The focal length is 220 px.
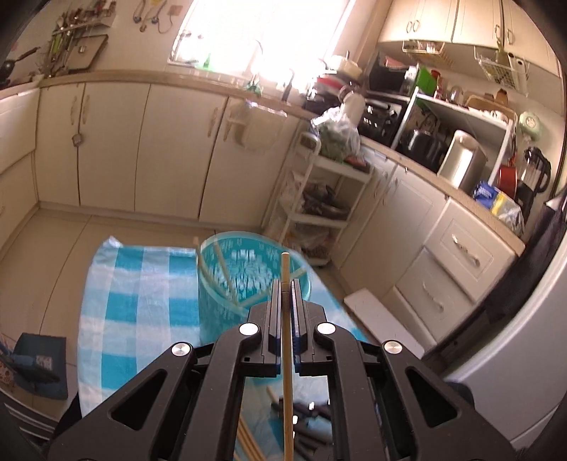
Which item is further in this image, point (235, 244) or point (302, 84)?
point (302, 84)

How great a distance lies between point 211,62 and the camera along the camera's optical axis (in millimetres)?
1071

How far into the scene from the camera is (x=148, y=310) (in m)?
0.28

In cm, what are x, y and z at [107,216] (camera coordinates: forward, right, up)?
(91.9, -96.2, 7.9)

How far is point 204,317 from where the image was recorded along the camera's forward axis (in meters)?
0.23

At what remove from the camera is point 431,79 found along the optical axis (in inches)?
34.32

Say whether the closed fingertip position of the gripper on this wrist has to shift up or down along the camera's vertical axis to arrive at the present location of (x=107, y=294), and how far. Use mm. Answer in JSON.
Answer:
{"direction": "down", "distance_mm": 71}

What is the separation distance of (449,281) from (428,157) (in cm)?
67.8

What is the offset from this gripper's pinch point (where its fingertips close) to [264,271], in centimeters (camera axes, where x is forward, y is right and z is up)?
(16.8, -2.4, -2.2)

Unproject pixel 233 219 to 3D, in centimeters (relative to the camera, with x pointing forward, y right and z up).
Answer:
(119.3, -27.0, 6.2)

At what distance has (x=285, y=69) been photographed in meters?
1.25

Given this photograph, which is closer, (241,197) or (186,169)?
(186,169)

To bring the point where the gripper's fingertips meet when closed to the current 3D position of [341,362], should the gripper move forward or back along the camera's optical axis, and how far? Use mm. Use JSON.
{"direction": "back", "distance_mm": 72}

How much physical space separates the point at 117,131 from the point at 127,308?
88.0 centimetres

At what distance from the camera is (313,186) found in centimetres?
113.9

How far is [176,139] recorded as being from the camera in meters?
0.84

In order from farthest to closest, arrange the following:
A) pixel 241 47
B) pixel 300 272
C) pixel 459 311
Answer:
1. pixel 241 47
2. pixel 459 311
3. pixel 300 272

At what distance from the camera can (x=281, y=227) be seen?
1.06m

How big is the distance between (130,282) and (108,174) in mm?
853

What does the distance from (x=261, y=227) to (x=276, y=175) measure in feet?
1.10

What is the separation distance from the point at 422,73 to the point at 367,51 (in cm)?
56.1

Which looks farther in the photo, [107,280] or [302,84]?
[302,84]

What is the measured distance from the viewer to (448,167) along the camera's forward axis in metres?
0.81

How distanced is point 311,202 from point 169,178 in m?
0.70

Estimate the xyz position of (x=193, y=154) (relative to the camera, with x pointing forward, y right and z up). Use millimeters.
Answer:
(910, -409, 354)

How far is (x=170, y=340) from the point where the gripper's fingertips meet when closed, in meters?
0.25

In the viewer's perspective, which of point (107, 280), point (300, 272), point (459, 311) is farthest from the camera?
point (459, 311)
